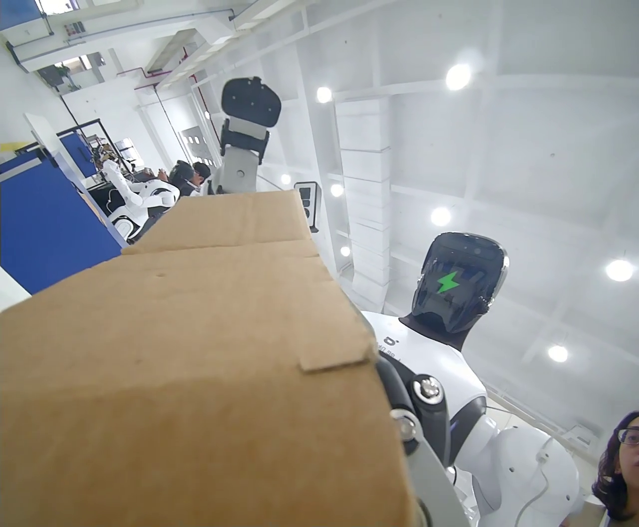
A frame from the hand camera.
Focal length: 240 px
Can you tell how far point (455, 151) is from the camera?
Answer:
4.06 m
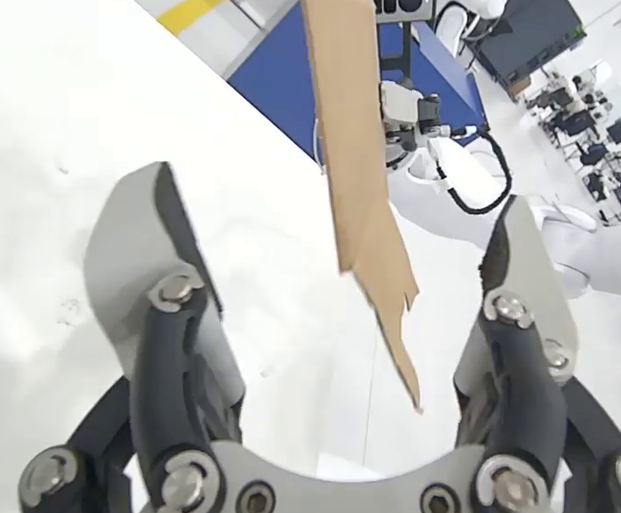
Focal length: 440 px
Can you tell how far point (286, 273) is from the camera?
Answer:
0.55 m
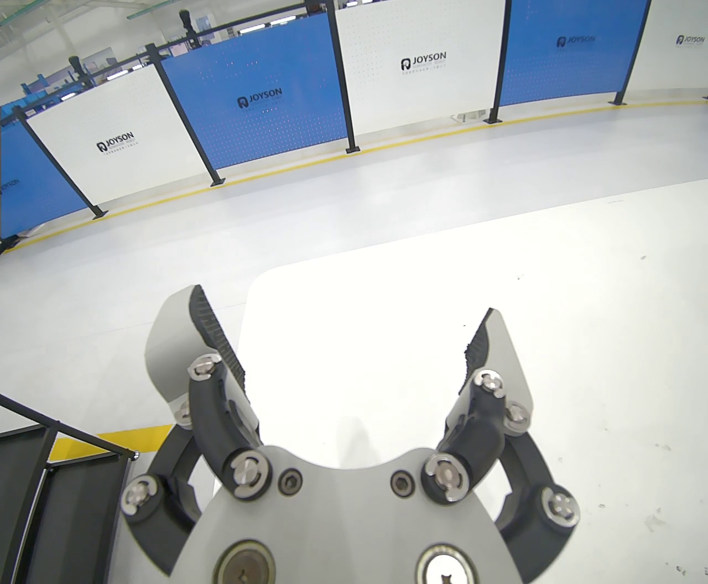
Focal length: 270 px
Can you tell how far point (396, 81) is from the camera?
Answer:
2.16 m
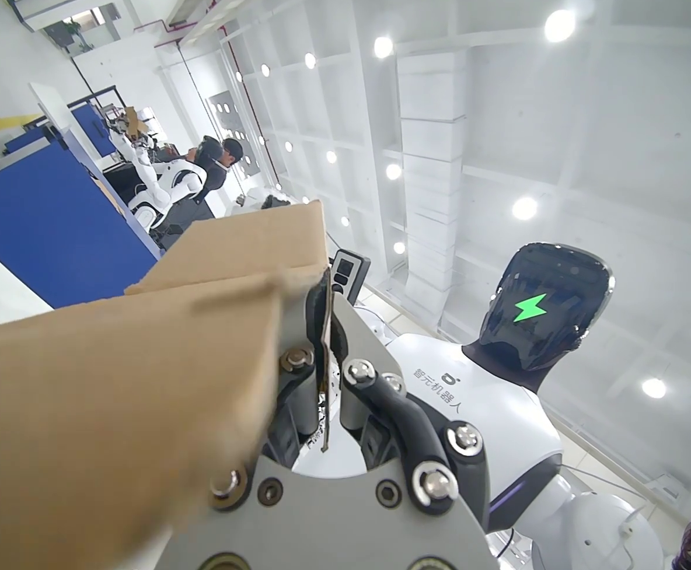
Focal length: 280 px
Can you tell how far point (475, 319) is from the camera?
Answer:
6.51 m
